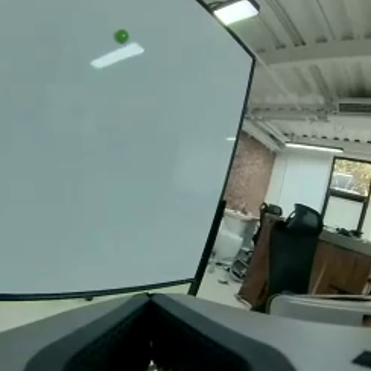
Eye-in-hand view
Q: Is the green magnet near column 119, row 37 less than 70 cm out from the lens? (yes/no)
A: Yes
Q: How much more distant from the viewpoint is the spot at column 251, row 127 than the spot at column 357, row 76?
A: 204.7 cm
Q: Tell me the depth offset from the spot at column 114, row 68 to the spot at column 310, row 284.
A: 139.6 cm
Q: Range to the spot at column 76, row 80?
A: 40.9 cm
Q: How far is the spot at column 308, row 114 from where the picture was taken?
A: 351.1 cm
